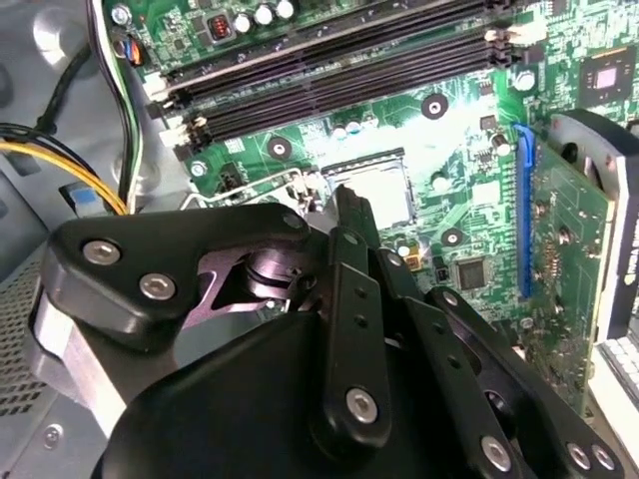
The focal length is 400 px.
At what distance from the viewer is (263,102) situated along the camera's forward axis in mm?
176

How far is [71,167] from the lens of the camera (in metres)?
0.163

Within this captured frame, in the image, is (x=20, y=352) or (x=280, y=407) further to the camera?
(x=20, y=352)

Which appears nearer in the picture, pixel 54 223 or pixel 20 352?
pixel 20 352

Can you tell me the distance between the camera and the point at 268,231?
0.103m

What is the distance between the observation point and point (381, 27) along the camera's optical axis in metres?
0.157

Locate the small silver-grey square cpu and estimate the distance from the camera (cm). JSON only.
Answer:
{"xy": [384, 196], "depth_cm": 20.0}

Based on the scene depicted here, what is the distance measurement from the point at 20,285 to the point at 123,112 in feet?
0.312

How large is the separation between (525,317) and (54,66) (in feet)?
0.983

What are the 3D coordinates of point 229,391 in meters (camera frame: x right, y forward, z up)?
(-0.014, 0.063, -0.025)

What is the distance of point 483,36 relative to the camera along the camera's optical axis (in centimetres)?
15.7

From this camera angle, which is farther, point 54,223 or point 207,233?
point 54,223

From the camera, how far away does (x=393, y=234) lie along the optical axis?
0.220 metres

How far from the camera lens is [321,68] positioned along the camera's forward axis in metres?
0.172

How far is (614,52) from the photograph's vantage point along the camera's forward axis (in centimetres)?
16.2

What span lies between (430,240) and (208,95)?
0.138 m

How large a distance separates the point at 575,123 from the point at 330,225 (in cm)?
9.8

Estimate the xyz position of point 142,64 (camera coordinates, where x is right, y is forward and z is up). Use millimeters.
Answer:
(-75, 167, 74)

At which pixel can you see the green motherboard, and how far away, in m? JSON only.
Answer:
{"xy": [440, 130], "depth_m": 0.186}
